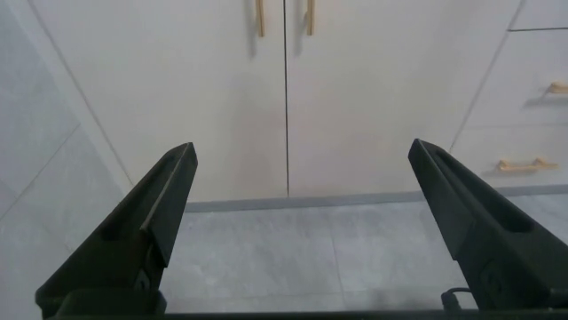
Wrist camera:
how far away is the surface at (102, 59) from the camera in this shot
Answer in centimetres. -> roughly 48.7 centimetres
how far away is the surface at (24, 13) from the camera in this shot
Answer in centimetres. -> roughly 42.9 centimetres
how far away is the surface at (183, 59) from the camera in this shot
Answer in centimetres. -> roughly 50.1 centimetres
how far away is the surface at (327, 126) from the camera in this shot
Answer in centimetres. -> roughly 63.4 centimetres
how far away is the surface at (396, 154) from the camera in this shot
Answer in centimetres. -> roughly 70.8 centimetres
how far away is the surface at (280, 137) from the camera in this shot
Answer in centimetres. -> roughly 64.6 centimetres
